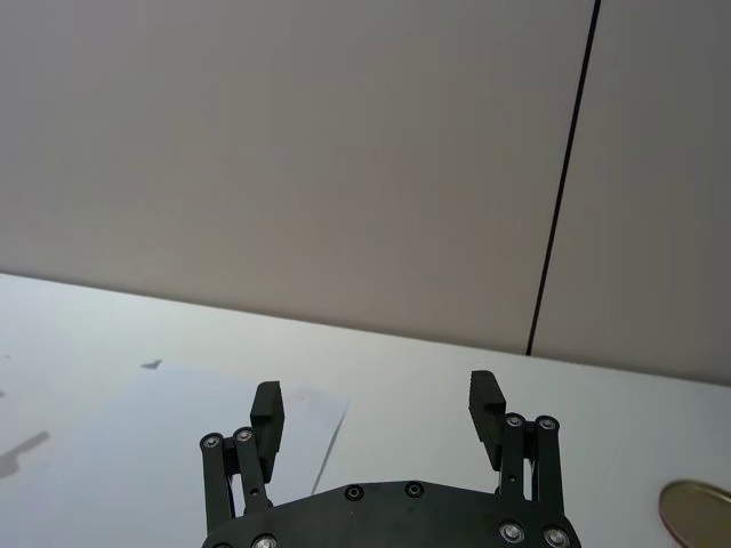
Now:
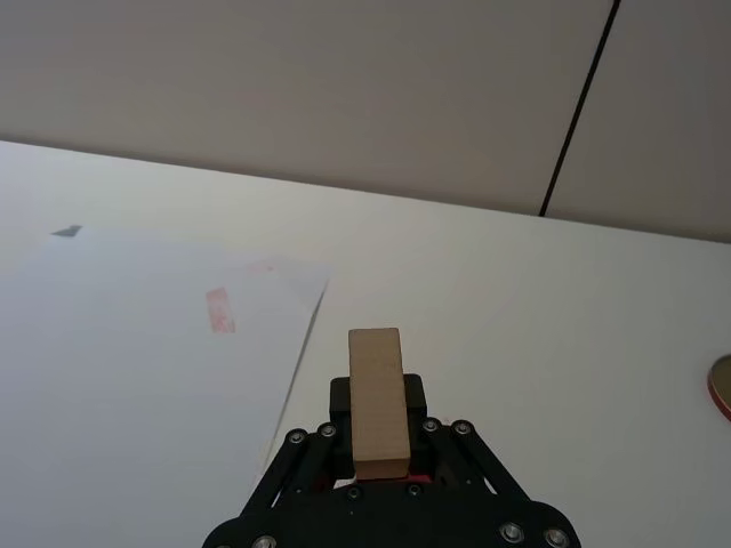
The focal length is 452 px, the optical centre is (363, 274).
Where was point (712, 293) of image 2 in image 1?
[672, 427]
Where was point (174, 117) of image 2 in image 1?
[237, 275]
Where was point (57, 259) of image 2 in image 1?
[143, 386]
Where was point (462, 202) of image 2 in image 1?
[460, 343]
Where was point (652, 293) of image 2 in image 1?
[618, 425]
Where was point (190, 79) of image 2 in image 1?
[251, 250]
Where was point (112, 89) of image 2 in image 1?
[194, 255]
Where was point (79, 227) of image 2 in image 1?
[160, 361]
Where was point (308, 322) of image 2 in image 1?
[329, 442]
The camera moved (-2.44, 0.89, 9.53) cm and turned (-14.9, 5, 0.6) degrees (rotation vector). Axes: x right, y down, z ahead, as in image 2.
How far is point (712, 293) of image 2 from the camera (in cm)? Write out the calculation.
Match in image 1: (672, 427)
Lens distortion: small
Without the rotation = (672, 427) rotated by (14.9, -5, -0.6) degrees = (605, 297)
Parallax in x = 605 - 712 = -107 px
Pixels from centre = 605 - 363 = 242 px
Depth = (focal length × move right - pixels from centre × move ahead) / parallax = (452 × (-2.44) - 242 × 9.53) / (-107) = (-1102.88 - 2306.26) / (-107) = -3409.14 / (-107) = 31.9 cm
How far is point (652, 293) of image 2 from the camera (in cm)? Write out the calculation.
Match in image 1: (618, 425)
Lens distortion: small
Without the rotation = (618, 425) rotated by (14.9, -5, -0.6) degrees = (558, 296)
Parallax in x = 558 - 652 = -94 px
Pixels from centre = 558 - 363 = 195 px
Depth = (focal length × move right - pixels from centre × move ahead) / parallax = (452 × (-2.44) - 195 × 9.53) / (-94) = (-1102.88 - 1858.35) / (-94) = -2961.23 / (-94) = 31.5 cm
